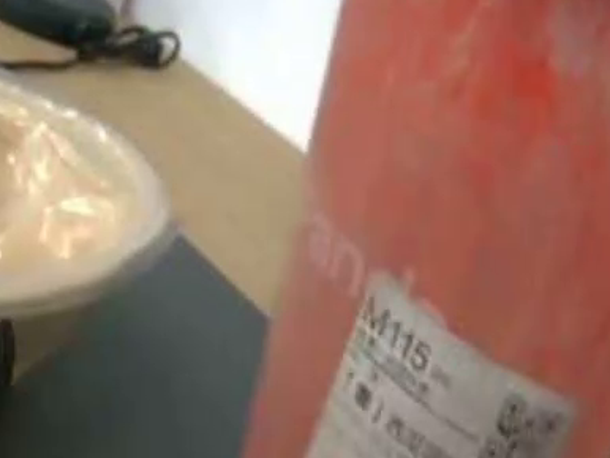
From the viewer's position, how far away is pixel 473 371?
4.90 inches

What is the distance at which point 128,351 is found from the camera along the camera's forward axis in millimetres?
380

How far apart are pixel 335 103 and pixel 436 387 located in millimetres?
42

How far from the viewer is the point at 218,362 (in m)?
0.405

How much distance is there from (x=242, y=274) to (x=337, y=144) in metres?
0.381

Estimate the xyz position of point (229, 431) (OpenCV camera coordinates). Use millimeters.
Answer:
(-37, 74, 364)

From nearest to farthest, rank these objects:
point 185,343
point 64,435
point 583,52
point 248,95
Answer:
point 583,52 < point 64,435 < point 185,343 < point 248,95

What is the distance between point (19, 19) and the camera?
70.9 cm

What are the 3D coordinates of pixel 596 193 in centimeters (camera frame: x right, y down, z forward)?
(4.2, -0.4, 11.4)

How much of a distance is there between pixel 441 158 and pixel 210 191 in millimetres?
490

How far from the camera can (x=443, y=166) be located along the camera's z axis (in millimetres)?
121

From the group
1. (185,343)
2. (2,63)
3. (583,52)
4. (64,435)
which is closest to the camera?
(583,52)

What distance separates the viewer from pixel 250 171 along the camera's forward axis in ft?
2.224

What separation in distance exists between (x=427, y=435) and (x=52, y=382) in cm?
25.0

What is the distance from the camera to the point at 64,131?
1.109 ft

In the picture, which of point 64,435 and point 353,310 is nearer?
point 353,310

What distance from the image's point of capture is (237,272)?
511mm

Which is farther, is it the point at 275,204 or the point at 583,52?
the point at 275,204

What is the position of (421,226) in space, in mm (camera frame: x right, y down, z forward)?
(18, 0, 124)

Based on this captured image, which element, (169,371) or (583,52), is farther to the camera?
(169,371)

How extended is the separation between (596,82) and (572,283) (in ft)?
0.075

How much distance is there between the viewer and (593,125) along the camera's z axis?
0.112m
